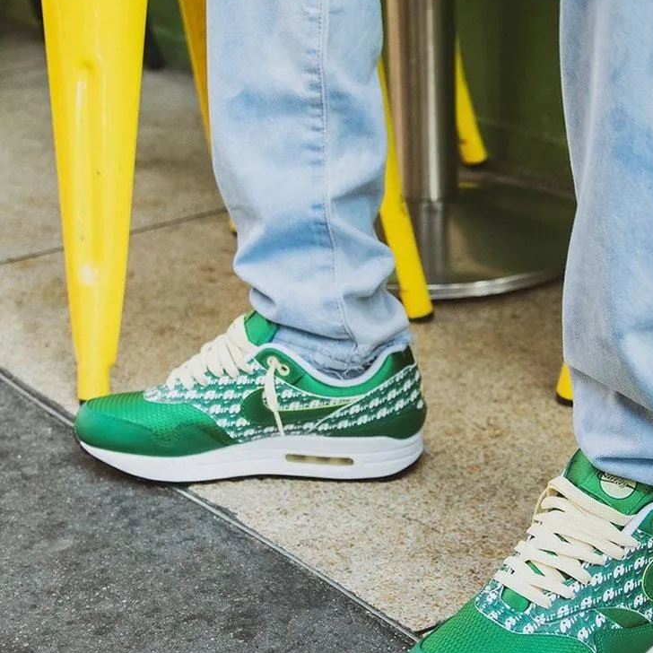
Prompt: With the shoe tongue at pixel (600, 492) as zero, what's the depth of the green sneaker at pixel (260, 417), in feet?
Response: 0.9 ft

Prompt: Say the depth of the white midsole at pixel (277, 459). Give it in feet.
Response: 4.9 ft

Prompt: What is the Euclidean distance between the surface at (407, 14) and the white midsole at pixel (277, 459), in feet?
Response: 2.2 ft

